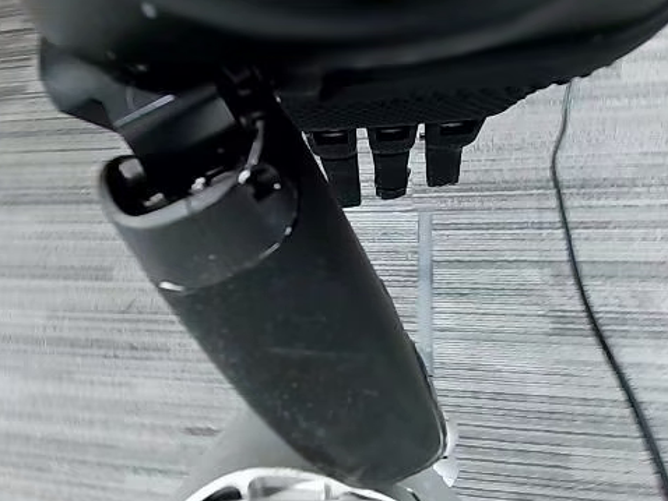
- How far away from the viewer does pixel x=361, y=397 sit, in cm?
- 8.0 centimeters or so.
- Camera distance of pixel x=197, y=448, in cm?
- 62.2 centimeters from the camera.
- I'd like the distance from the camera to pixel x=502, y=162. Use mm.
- Close to 573 millimeters.
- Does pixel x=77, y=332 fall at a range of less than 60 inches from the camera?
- yes
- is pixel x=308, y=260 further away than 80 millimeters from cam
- no
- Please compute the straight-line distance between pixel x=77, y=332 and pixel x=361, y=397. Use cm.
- Best guess: 74.7 centimeters.
